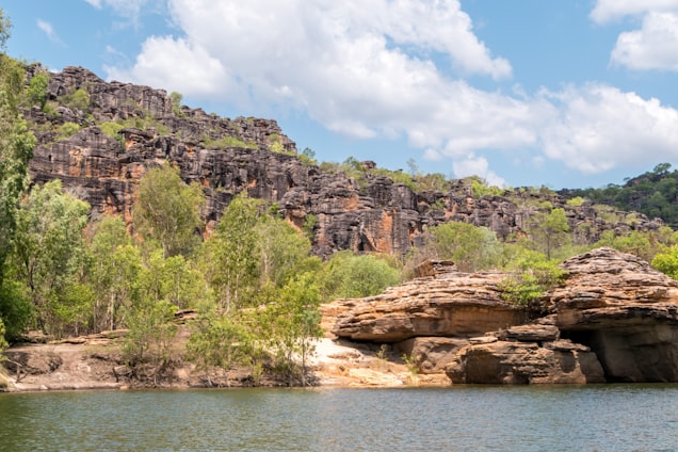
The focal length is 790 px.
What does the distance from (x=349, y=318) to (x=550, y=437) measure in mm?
33984

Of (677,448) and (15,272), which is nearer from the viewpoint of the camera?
(677,448)

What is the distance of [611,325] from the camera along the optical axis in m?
55.4

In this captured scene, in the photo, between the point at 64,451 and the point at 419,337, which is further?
the point at 419,337

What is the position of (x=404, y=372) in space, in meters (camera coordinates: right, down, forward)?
(4.60, 10.36, 56.13)

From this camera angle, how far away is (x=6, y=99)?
48340mm

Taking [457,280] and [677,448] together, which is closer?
[677,448]

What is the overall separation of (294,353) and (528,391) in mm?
15120

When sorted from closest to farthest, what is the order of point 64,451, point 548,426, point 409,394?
point 64,451
point 548,426
point 409,394

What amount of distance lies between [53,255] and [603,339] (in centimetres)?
3981

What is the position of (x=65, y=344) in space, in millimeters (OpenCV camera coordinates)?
(-17762, 7725, 50384)

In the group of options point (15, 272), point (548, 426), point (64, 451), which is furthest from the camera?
point (15, 272)

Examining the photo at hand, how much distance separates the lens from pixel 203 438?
80.2 ft

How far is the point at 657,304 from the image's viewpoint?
53.0 metres

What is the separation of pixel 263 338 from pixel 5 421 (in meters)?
24.1

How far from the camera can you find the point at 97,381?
4668 centimetres

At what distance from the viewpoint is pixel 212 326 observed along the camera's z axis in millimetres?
49059

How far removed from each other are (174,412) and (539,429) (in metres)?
14.6

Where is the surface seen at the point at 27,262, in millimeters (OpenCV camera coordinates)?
(-21954, 2594, 54480)

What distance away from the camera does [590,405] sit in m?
36.8

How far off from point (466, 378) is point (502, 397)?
12.6 m

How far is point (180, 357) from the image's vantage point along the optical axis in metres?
49.7

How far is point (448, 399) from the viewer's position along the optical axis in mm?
41045
